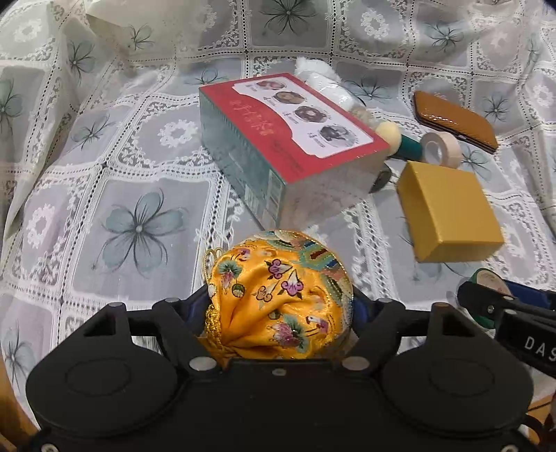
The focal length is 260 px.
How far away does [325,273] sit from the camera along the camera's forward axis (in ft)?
0.365

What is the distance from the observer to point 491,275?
0.485ft

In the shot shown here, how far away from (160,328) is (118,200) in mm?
167

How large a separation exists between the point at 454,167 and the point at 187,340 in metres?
0.275

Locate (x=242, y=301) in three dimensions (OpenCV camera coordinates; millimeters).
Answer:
(-16, 31, 104)

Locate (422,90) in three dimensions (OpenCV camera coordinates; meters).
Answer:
(0.233, -0.222, 0.335)

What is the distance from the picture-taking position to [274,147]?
0.152m

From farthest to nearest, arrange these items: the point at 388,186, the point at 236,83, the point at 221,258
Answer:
the point at 388,186 > the point at 236,83 > the point at 221,258

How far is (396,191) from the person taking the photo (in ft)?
0.740

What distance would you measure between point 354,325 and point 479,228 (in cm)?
14.8

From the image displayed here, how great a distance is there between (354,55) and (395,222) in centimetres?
26.2

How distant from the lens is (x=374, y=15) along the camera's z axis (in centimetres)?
25.4

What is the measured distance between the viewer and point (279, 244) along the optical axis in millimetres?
120

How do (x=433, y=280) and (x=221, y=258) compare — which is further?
(x=433, y=280)

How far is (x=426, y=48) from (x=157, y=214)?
1.376 ft

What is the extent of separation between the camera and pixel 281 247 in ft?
0.386

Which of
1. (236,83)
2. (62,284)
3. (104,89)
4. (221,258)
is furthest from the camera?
(104,89)

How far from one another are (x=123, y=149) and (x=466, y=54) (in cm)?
50.4

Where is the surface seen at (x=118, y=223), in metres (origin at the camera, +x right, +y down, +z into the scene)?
(-0.131, -0.002, 0.182)

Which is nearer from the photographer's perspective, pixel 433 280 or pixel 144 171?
pixel 433 280

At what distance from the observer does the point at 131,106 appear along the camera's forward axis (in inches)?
10.78

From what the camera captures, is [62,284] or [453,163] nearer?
[62,284]

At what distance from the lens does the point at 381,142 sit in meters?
0.173
